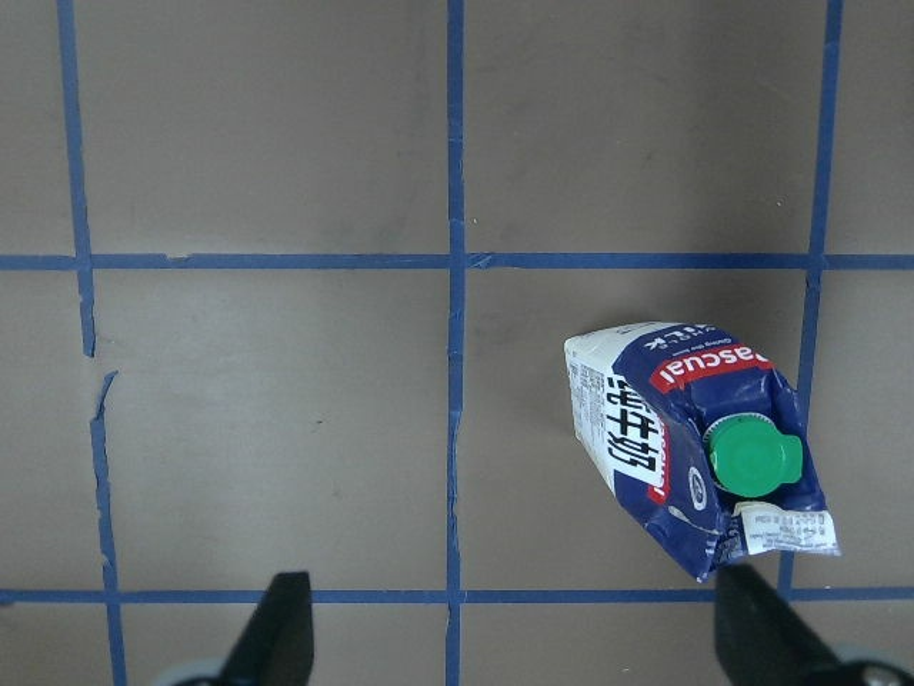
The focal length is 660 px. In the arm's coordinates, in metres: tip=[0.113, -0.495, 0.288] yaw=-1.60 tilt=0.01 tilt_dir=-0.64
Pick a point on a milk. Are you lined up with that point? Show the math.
Milk: pixel (691, 442)
Spot straight below the gripper: (475, 385)
Error right in the image: about 0.081 m
Error up in the image: about 0.005 m (measured in the arm's xy plane; from this camera angle, the point appears below the landing spot)
Image right, in the arm's axes = (cos(yaw), sin(yaw)) = (cos(-1.60), sin(-1.60)) = (-0.029, -1.000)
Image up, in the arm's axes = (-sin(yaw), cos(yaw)) = (1.000, -0.029)
Move = error right * image right + error up * image up = 0.081 * (-0.029, -1.000) + 0.005 * (1.000, -0.029) = (0.003, -0.081) m
New position = tip + move = (0.113, -0.495) + (0.003, -0.081) = (0.116, -0.576) m
Length of the move = sqrt(0.003^2 + (-0.081)^2) = 0.081 m
Lined up (within 0.02 m)? 0.081 >= 0.02, so no
